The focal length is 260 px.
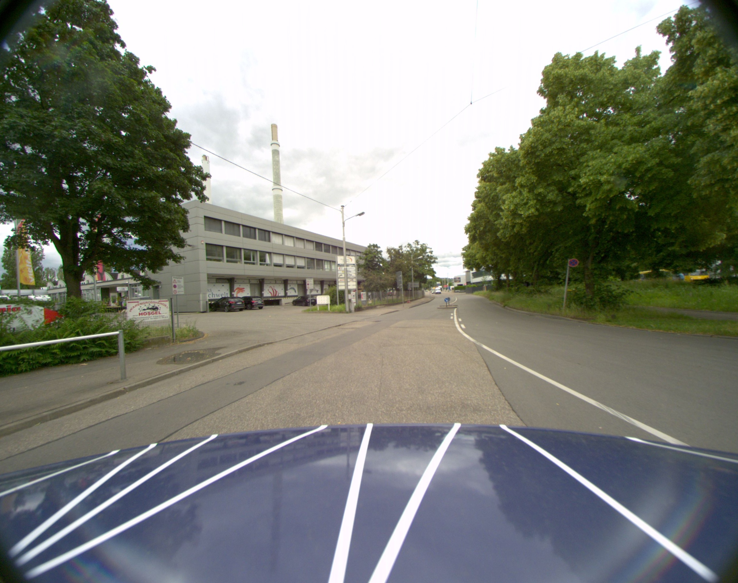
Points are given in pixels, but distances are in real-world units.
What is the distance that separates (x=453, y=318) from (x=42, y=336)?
54.6ft

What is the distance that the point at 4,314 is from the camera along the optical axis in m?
5.89

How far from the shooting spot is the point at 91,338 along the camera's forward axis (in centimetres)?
689

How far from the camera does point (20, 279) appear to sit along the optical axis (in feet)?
42.3

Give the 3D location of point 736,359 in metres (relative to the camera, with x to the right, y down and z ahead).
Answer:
(7.76, 1.37, 5.50)

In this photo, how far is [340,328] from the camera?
14.0 m

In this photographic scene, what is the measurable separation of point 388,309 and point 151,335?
21.0m

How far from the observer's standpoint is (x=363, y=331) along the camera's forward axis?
1176 centimetres

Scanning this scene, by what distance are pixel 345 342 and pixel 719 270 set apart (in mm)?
27220

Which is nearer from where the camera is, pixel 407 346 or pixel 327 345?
pixel 407 346

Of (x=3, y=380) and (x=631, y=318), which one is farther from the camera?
(x=631, y=318)

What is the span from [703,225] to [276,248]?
40148 mm

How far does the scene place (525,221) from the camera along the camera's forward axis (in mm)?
12658

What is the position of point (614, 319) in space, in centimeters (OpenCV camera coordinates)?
(1040, 107, 1103)

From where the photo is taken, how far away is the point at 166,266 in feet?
34.7

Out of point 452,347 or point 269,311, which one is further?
point 269,311

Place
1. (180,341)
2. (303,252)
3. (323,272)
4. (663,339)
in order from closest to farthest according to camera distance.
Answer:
(663,339) → (180,341) → (303,252) → (323,272)

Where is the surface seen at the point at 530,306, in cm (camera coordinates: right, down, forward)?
(1096, 84, 1773)

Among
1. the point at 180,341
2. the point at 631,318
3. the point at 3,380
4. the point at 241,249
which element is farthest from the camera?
the point at 241,249

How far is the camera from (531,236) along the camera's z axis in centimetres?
1732

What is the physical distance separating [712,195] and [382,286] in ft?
89.2

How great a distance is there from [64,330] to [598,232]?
2062 cm

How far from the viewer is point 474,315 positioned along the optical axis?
17.9 metres
